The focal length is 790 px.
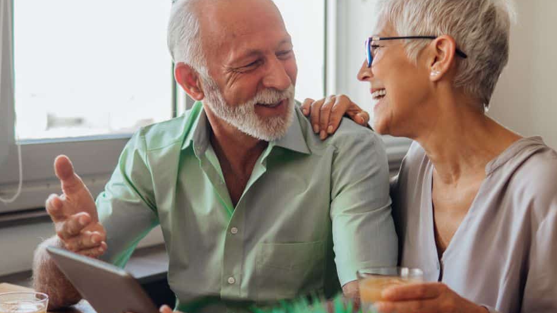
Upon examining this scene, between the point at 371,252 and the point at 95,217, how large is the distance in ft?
1.97

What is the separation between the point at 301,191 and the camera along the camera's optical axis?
188 cm

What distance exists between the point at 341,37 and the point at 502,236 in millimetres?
2613

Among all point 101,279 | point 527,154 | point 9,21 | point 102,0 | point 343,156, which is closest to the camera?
point 101,279

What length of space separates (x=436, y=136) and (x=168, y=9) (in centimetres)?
157

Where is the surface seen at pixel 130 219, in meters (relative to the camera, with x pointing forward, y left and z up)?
(1.91, 0.36, -0.15)

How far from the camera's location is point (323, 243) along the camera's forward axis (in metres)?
1.87

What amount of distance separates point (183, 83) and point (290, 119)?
328 mm

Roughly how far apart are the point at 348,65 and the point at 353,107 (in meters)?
2.07

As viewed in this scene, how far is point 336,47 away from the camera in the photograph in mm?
4027

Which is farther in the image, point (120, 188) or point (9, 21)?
point (9, 21)

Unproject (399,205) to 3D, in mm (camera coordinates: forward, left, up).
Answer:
(1879, -286, -117)

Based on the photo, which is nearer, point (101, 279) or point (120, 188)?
point (101, 279)

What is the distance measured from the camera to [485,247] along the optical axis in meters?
1.59

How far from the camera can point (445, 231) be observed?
173 cm

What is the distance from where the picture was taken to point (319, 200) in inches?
73.2

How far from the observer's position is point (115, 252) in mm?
1901

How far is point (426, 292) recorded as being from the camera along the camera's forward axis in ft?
4.02

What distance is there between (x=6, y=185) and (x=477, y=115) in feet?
4.64

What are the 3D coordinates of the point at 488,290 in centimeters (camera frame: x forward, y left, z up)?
(159, -42, -27)

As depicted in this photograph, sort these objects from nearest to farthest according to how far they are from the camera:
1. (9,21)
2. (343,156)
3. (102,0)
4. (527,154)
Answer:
(527,154), (343,156), (9,21), (102,0)

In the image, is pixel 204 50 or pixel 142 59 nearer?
pixel 204 50

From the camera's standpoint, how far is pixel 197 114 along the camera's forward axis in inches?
80.2
